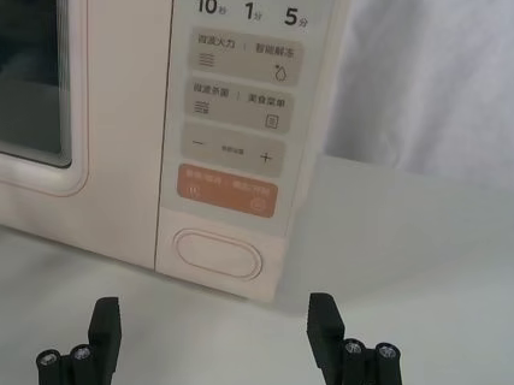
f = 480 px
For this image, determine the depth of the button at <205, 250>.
29.5 centimeters

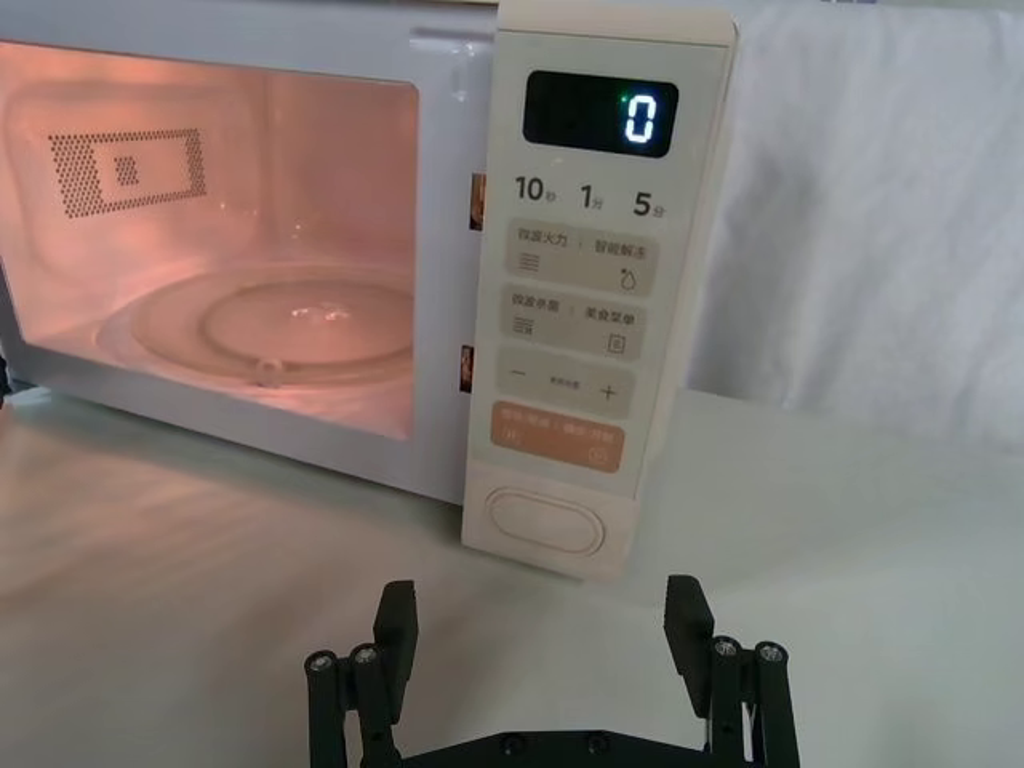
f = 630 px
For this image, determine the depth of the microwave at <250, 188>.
56.2 centimeters

